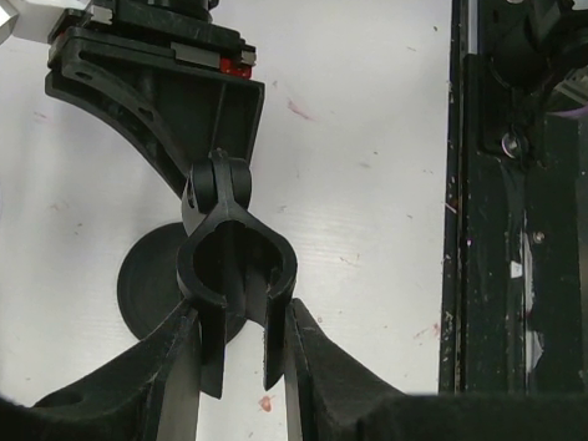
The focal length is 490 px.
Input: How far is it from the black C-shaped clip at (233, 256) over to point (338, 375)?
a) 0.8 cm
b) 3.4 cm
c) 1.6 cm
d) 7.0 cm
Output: d) 7.0 cm
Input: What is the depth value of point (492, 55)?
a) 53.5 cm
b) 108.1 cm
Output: a) 53.5 cm
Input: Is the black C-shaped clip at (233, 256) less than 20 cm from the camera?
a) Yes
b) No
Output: a) Yes
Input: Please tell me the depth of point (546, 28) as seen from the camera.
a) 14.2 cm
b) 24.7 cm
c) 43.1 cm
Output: c) 43.1 cm
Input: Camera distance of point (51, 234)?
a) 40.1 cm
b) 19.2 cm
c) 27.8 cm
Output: a) 40.1 cm
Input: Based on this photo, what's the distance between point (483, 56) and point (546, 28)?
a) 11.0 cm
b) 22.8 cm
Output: a) 11.0 cm
